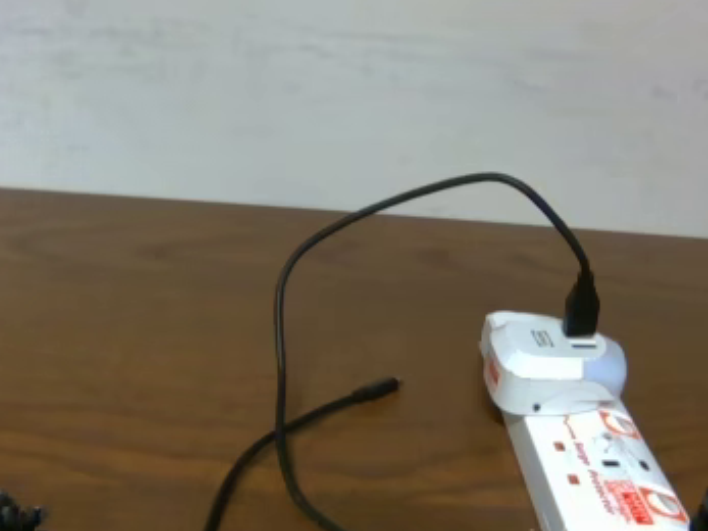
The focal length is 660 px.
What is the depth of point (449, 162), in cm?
59.8
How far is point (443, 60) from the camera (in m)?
0.553
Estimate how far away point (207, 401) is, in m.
0.379
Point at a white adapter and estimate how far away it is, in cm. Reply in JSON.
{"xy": [607, 503], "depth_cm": 29.5}
